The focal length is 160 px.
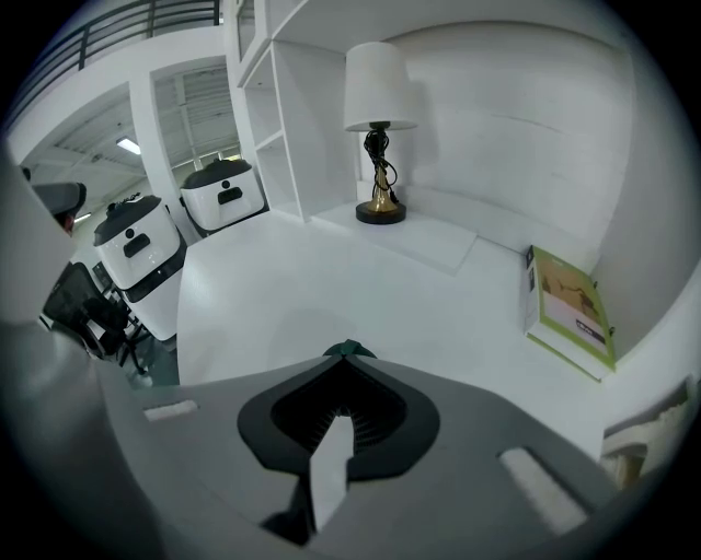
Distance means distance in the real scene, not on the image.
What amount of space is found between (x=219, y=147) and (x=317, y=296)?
6370mm

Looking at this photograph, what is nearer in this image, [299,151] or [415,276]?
[415,276]

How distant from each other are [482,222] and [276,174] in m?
0.700

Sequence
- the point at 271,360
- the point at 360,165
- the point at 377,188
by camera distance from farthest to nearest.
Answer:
the point at 360,165 → the point at 377,188 → the point at 271,360

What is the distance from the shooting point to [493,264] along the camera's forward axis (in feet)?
0.807

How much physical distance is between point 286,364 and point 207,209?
3.841 ft

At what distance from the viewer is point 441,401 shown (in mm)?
48

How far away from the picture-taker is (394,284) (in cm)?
23.3

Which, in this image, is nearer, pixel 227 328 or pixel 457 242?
pixel 227 328

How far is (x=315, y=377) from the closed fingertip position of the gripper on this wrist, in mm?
35

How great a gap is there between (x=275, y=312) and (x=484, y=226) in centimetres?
45.4

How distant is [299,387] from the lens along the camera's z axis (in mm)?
61

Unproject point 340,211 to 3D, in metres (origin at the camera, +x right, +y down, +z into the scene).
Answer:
(-0.022, -0.187, 0.467)

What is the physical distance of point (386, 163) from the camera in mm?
325

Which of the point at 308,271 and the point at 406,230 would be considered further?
the point at 406,230

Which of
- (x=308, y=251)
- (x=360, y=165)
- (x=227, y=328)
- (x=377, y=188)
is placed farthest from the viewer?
(x=360, y=165)

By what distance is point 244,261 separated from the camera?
32.5 centimetres

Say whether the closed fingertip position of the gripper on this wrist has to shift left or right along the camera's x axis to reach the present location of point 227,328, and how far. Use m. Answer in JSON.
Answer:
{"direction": "left", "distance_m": 0.159}

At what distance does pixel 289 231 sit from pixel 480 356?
1.515 ft

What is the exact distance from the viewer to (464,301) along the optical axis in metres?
0.195

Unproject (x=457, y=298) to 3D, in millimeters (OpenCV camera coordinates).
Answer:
(151, 32, 201)

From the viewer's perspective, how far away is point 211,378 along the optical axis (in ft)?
0.456

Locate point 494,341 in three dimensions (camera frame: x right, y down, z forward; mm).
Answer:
(170, 77, 146)

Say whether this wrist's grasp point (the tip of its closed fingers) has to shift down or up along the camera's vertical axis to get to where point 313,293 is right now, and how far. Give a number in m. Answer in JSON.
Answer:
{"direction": "up", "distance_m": 0.026}

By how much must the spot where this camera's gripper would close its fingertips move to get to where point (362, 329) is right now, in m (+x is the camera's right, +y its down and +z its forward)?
(0.024, 0.010, 0.077)

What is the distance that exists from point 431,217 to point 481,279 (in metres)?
0.233

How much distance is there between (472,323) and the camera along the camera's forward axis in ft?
0.557
